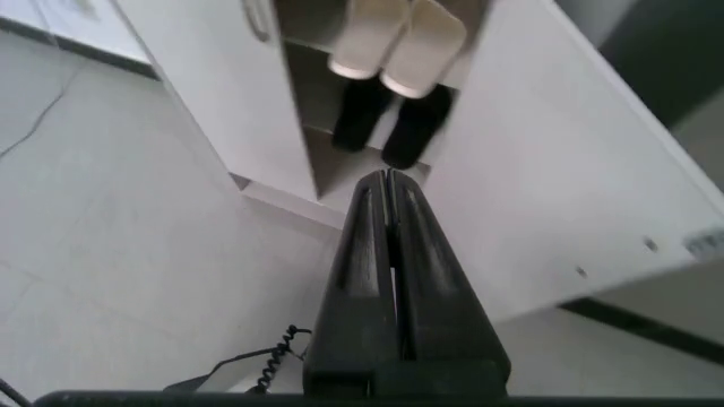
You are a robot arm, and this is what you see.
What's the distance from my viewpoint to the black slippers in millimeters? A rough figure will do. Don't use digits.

six hundred forty-nine millimetres

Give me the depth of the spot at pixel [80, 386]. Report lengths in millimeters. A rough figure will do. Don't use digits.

eight hundred eighty-six millimetres

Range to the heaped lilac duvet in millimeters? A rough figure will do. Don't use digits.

can't see any heaped lilac duvet

